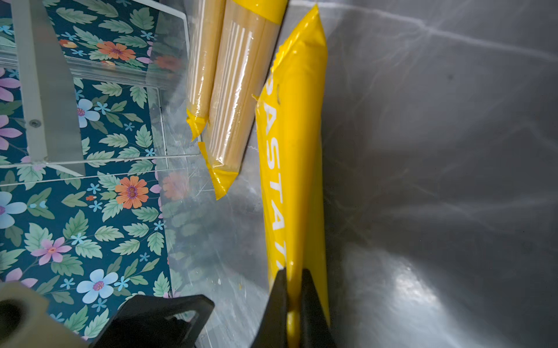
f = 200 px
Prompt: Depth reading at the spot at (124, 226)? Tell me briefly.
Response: From the lens, the spot at (124, 226) is about 65.2 cm away.

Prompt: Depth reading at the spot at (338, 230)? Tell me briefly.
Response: From the lens, the spot at (338, 230) is about 12.3 cm away.

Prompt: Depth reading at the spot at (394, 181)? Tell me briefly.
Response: From the lens, the spot at (394, 181) is about 9.6 cm away.

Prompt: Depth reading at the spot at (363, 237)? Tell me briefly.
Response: From the lens, the spot at (363, 237) is about 11.1 cm away.

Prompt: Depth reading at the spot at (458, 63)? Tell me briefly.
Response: From the lens, the spot at (458, 63) is about 7.5 cm away.

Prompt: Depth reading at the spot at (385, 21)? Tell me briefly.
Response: From the lens, the spot at (385, 21) is about 9.2 cm away.

